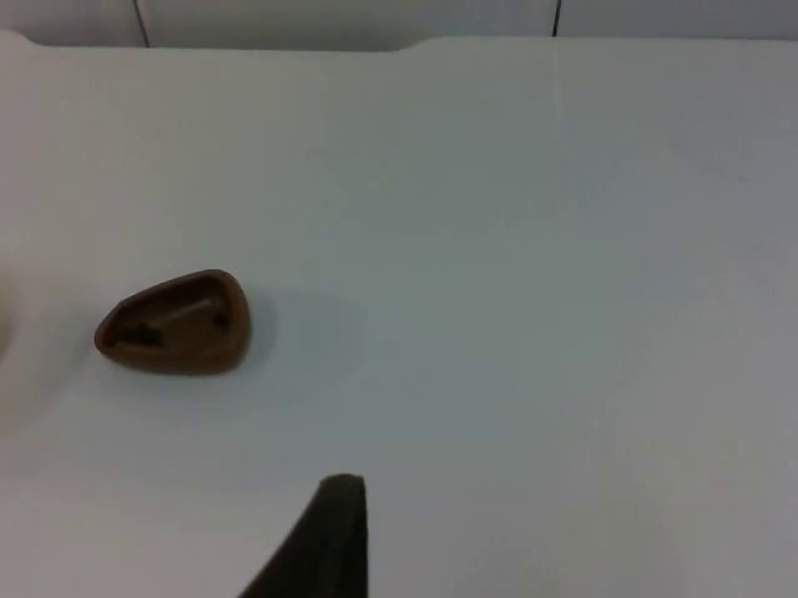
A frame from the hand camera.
depth of the brown cup	49.1cm
the brown cup measured length	9.3cm
